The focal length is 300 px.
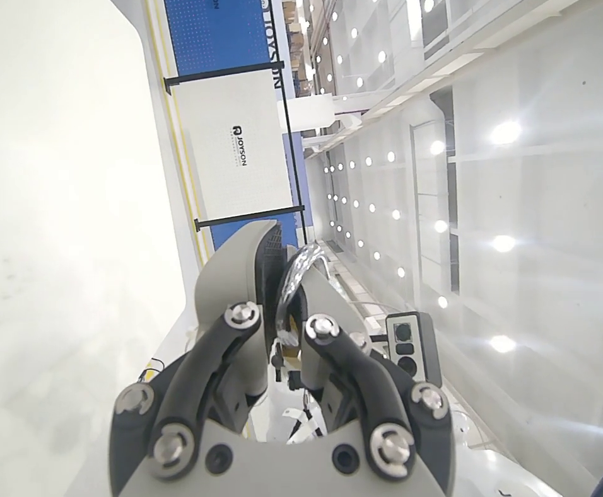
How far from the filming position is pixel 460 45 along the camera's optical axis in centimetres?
684.5

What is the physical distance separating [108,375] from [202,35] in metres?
3.247

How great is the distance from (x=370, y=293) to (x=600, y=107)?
8.582m

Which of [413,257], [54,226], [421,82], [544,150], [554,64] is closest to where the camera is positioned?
[54,226]

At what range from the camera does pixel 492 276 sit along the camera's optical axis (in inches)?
327.81

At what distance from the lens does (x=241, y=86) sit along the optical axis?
2.837 meters

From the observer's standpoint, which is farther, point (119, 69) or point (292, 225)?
point (292, 225)

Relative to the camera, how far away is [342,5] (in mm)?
10785

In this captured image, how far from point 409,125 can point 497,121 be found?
320.0cm

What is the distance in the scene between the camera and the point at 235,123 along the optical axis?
9.589ft

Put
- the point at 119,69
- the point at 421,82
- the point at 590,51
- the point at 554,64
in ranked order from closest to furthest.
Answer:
1. the point at 119,69
2. the point at 590,51
3. the point at 554,64
4. the point at 421,82

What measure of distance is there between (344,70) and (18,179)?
1387.5 centimetres

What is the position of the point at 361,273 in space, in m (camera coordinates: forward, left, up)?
(12.790, -2.503, -1.034)

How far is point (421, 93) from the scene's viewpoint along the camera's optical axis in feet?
31.725

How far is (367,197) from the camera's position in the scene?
12.901m

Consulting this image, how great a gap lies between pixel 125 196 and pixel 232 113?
276.3 cm

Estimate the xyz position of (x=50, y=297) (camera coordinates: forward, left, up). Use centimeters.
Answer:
(27.8, 24.8, -4.9)

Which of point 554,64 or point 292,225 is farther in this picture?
point 554,64

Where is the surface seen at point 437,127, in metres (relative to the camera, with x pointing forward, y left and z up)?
(9.442, -4.224, 3.762)

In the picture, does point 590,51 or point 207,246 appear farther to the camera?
point 590,51

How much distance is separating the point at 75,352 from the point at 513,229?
9.245 meters

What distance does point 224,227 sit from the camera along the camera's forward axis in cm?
321.5

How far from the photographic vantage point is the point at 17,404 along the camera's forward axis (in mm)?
225
